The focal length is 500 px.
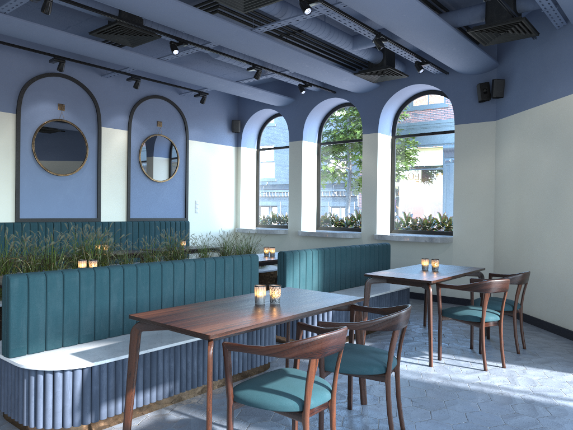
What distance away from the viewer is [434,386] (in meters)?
3.90

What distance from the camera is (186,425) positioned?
313cm

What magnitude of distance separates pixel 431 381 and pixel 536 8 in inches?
162

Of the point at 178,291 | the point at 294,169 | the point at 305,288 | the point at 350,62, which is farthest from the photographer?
the point at 294,169

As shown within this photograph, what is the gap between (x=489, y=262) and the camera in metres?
7.11

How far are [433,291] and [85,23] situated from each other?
6.36 metres

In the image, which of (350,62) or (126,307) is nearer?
(126,307)

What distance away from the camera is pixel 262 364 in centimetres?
411

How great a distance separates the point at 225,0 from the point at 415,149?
461cm

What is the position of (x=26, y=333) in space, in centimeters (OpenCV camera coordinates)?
(-160, 73, 305)

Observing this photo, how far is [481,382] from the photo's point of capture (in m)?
4.00

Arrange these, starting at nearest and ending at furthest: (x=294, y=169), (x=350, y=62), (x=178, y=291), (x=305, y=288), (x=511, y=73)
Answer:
(x=178, y=291), (x=305, y=288), (x=511, y=73), (x=350, y=62), (x=294, y=169)

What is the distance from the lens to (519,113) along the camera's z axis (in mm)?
6473

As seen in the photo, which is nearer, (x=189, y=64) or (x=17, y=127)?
(x=17, y=127)

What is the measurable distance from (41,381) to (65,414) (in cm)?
24

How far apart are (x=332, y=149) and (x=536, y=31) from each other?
174 inches

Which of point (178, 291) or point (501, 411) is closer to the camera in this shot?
point (501, 411)

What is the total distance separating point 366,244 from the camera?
6221 millimetres

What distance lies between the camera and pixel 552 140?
5.78m

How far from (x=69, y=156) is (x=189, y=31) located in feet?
10.4

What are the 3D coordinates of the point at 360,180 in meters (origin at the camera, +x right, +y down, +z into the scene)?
(1.34, -0.63, 9.06)

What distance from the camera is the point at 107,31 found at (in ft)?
19.2

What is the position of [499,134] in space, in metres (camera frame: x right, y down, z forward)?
(2.99, -1.13, 6.94)
